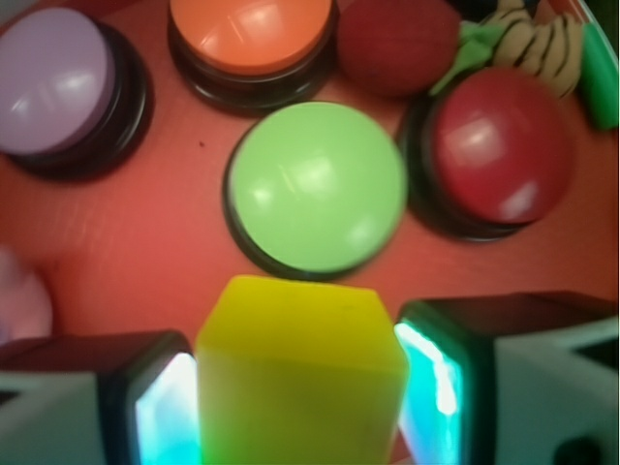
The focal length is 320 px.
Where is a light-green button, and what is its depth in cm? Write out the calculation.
Pixel: (317, 181)
Opposite edges: (257, 125), (380, 248)
Size in the image = sqrt((380 - 257)**2 + (248 - 125)**2) = 174 px
Real size ~ 7.3 cm
Depth = focal length * real size / size in the image = 320 * 7.3 / 174 = 13.4 cm
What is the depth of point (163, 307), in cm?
16.1
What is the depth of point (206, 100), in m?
0.16
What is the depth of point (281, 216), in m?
0.13
